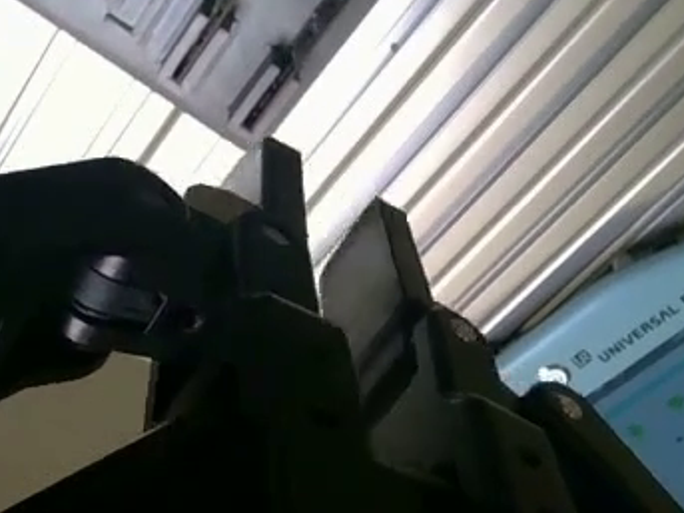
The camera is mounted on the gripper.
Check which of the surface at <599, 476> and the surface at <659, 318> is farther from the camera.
The surface at <659, 318> lies farther out.
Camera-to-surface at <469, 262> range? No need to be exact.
I'd say 41 cm.
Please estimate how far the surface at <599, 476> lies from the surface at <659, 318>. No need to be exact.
Best guess: 31 cm.
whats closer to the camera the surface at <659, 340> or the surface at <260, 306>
The surface at <260, 306> is in front.
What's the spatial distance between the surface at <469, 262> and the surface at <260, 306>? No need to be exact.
Somewhere around 32 cm.
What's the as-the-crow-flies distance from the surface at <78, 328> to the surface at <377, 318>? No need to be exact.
That's roughly 5 cm.
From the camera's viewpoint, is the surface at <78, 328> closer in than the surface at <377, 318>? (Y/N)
Y
